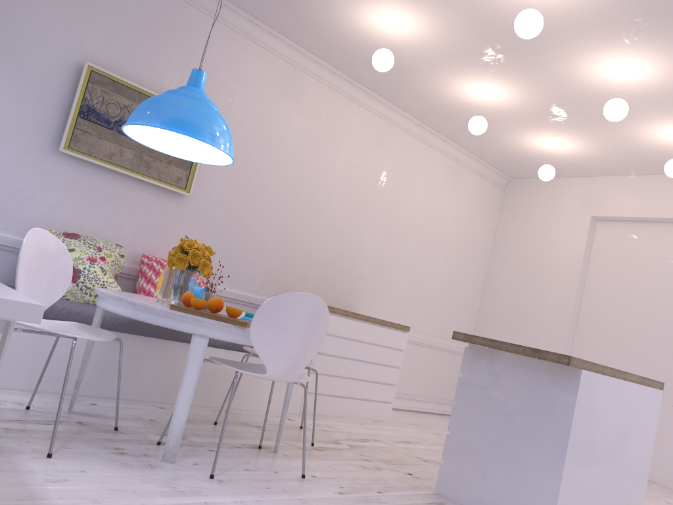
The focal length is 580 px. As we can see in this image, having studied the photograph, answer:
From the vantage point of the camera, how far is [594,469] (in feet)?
9.30

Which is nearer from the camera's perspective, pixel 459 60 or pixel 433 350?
pixel 459 60

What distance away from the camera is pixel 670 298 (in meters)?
5.67

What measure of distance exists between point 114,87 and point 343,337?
2.52 m

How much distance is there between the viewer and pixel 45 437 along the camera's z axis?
7.96ft

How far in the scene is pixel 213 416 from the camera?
3.60 m

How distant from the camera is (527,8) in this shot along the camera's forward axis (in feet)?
12.1

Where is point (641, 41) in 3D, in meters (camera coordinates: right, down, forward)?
(1.95, -1.35, 3.73)

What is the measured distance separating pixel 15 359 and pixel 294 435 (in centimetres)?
163

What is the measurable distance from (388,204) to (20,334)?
12.1 feet

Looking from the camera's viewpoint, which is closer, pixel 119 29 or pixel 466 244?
pixel 119 29

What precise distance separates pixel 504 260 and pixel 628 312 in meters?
1.51

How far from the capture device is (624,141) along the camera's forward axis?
5307 millimetres

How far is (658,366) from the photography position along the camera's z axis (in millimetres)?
5593

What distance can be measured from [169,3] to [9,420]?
3.09 m

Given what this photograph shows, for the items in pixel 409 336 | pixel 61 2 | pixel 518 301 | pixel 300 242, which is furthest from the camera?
pixel 518 301

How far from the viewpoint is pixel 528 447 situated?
2.77m

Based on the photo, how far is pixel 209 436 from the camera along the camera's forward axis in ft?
10.2

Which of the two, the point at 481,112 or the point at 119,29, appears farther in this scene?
the point at 481,112

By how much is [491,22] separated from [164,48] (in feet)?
7.63

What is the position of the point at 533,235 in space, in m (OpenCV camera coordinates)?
(2.29, -0.20, 6.76)

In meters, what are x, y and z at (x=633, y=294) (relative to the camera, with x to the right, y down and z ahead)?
(3.02, 0.43, 5.92)

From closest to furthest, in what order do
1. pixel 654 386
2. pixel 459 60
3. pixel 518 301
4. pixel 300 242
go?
1. pixel 654 386
2. pixel 459 60
3. pixel 300 242
4. pixel 518 301
